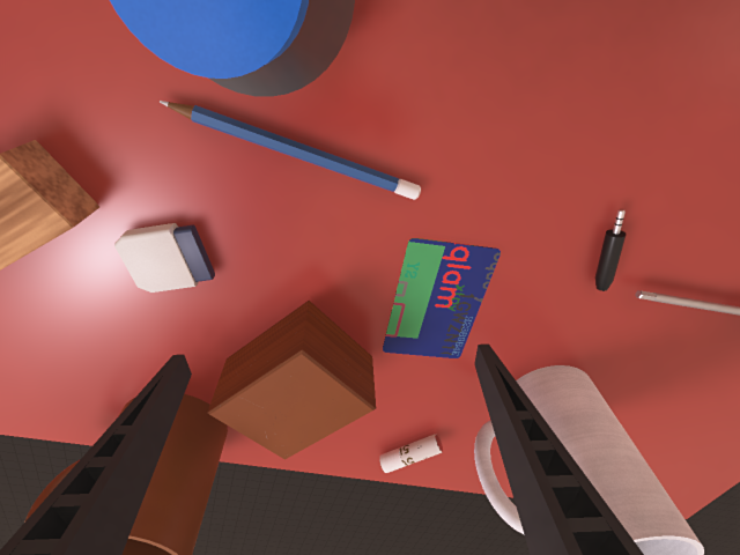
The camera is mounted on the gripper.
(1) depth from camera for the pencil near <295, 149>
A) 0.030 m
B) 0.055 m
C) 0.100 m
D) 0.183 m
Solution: D
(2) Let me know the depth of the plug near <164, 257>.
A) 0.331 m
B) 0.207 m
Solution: B
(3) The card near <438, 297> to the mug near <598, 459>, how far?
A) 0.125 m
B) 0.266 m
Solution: A
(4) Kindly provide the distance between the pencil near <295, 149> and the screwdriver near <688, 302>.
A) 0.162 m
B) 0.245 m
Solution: B
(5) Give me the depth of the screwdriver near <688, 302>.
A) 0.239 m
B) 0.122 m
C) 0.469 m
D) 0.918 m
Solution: A
